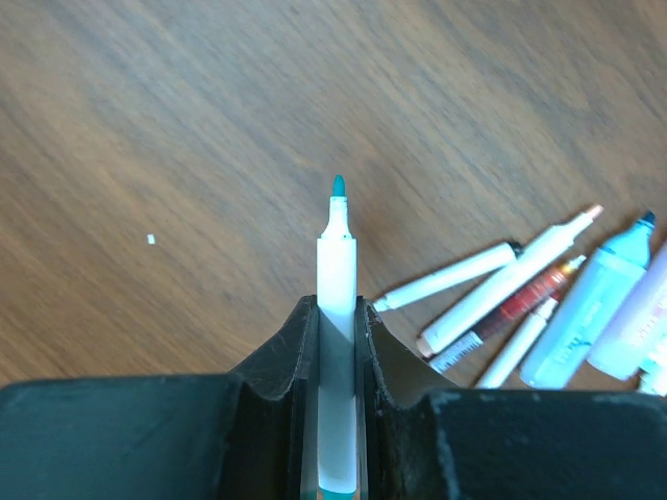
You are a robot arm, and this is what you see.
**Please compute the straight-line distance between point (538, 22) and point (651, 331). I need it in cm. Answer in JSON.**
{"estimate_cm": 15.7}

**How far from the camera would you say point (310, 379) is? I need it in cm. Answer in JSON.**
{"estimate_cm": 8.8}

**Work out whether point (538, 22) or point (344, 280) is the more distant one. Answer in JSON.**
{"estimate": "point (538, 22)"}

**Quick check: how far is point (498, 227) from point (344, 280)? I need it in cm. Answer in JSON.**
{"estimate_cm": 11.4}

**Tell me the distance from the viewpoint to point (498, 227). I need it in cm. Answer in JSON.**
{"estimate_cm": 20.6}

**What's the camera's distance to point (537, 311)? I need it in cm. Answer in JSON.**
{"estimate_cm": 20.8}

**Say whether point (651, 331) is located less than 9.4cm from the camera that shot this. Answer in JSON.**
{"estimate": false}

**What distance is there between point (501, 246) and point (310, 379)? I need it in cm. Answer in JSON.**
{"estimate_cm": 14.6}

